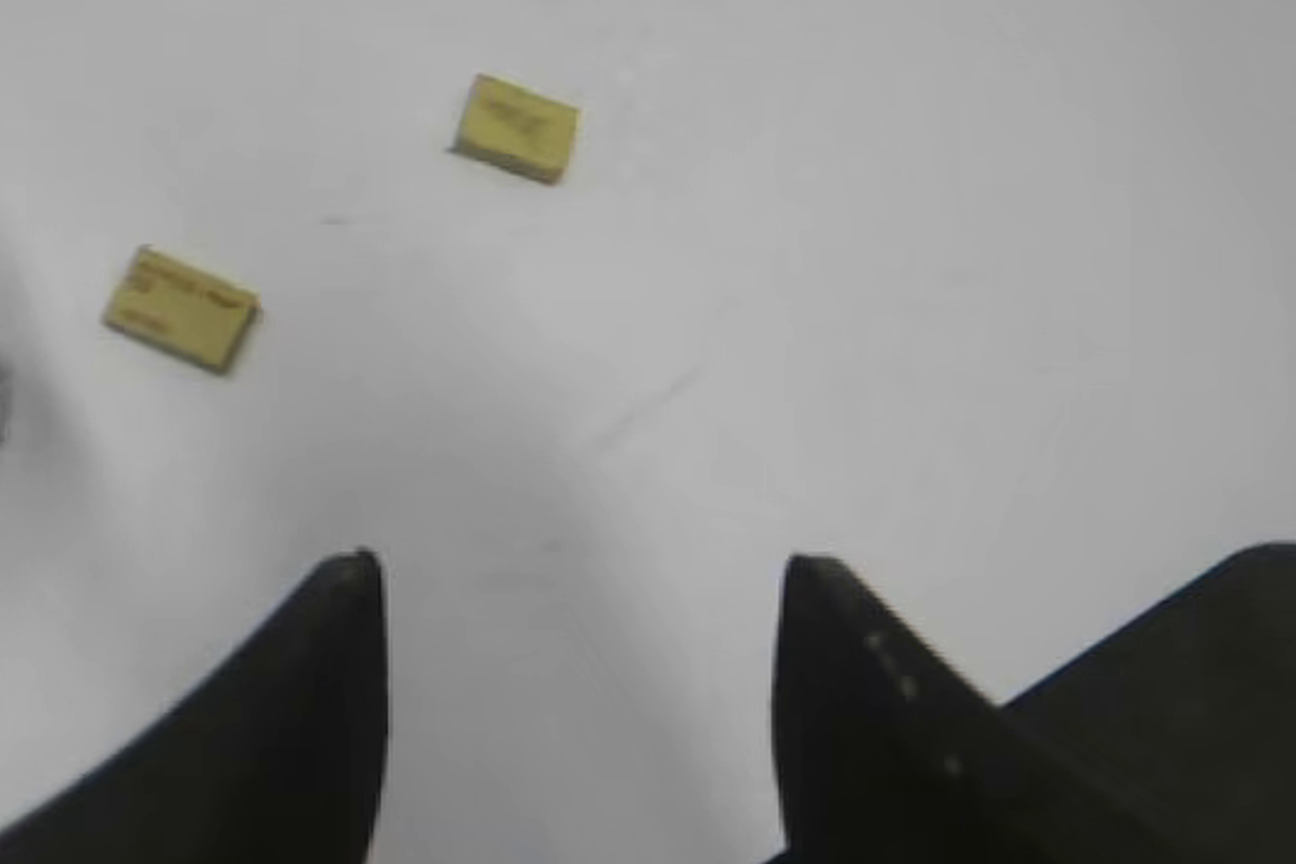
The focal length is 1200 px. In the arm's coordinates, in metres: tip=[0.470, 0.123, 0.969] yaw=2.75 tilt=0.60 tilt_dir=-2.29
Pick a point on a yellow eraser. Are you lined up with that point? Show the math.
Yellow eraser: pixel (176, 308)
Going straight down, the gripper lands at: (400, 604)
Offset right in the picture ≈ -0.059 m
Offset up in the picture ≈ 0.072 m
Picture right, in the arm's axes = (cos(yaw), sin(yaw)) = (cos(2.75), sin(2.75)) = (-0.924, 0.382)
Picture up, in the arm's axes = (-sin(yaw), cos(yaw)) = (-0.382, -0.924)
Move = offset right × picture right + offset up × picture up = -0.059 × (-0.924, 0.382) + 0.072 × (-0.382, -0.924) = (0.027, -0.089) m
Target = tip + move = (0.470, 0.123) + (0.027, -0.089) = (0.497, 0.034) m
Distance to move = √(0.027² + (-0.089)²) = 0.093 m
Lined up (within 0.02 m)? 0.093 ≥ 0.02, so no
